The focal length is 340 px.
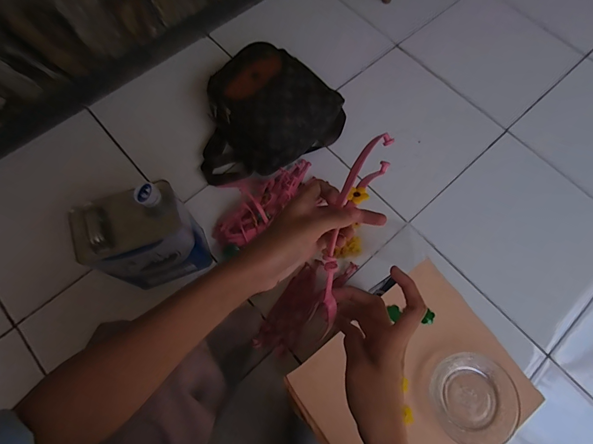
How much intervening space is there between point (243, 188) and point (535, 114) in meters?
0.780

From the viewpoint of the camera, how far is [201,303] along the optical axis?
0.270 metres

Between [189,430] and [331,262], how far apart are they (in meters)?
0.208

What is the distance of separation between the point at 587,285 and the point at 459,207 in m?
0.305

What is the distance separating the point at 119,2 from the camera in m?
0.776

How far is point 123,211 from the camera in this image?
0.556m

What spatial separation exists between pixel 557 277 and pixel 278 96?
0.735 meters

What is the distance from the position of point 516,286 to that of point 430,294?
1.431ft

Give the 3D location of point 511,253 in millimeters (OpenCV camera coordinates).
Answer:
(514, 75, 817)

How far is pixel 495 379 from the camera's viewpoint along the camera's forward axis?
45.4 centimetres

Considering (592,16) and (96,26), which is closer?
(96,26)

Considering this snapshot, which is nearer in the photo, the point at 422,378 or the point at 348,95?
the point at 422,378

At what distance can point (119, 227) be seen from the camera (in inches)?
21.54

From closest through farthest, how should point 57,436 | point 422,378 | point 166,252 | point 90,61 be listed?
point 57,436 < point 422,378 < point 166,252 < point 90,61

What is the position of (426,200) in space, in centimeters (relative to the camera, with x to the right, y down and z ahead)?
(31.3, -5.1, 82.4)

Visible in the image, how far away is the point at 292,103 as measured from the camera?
738 millimetres

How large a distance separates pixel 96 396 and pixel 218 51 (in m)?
0.943

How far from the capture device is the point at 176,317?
267 mm

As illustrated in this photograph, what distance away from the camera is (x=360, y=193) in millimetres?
341

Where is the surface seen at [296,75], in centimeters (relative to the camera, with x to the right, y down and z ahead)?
(0.1, -32.1, 74.8)

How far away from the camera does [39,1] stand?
67.5 centimetres

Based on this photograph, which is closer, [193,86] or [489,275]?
[489,275]

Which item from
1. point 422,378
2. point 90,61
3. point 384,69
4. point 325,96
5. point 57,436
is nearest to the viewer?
point 57,436
